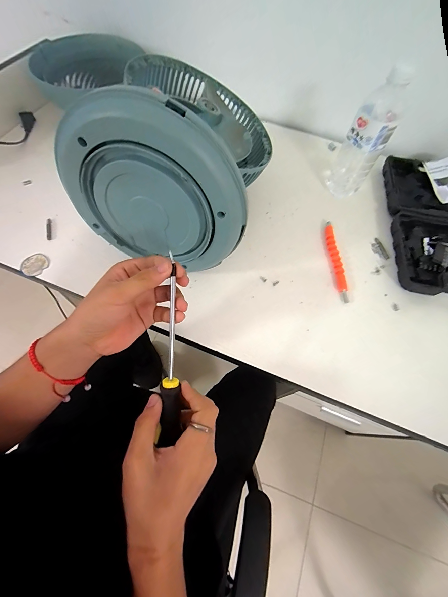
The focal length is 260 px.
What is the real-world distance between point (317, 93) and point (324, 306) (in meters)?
0.482

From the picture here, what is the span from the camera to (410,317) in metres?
0.419

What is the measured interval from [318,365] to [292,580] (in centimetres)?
88.3

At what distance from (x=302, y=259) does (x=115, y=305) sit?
1.116 ft

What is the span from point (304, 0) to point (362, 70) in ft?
0.538

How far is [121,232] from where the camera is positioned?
0.366 metres

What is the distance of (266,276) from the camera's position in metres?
0.447

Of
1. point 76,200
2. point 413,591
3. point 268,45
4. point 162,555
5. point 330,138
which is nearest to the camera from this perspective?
point 162,555

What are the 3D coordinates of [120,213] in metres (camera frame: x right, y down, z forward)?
(-0.137, -0.113, 0.340)

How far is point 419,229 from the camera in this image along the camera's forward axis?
0.486 metres

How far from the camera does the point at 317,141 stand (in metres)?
0.621

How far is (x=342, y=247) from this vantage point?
48.2 centimetres

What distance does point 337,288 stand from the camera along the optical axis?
0.438 m

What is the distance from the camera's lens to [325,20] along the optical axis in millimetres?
452

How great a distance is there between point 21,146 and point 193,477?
735mm

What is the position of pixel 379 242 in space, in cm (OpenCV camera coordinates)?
(29.6, -10.5, 48.6)

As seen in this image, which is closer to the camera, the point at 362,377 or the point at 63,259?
the point at 362,377

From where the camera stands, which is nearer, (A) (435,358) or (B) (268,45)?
(A) (435,358)

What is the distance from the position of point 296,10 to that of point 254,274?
464 millimetres

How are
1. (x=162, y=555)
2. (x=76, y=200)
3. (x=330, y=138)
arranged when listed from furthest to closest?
(x=330, y=138), (x=76, y=200), (x=162, y=555)

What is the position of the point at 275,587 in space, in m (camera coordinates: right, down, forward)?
(0.161, 0.901, 0.800)

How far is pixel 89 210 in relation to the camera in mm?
350

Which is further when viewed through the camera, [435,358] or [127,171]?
[435,358]
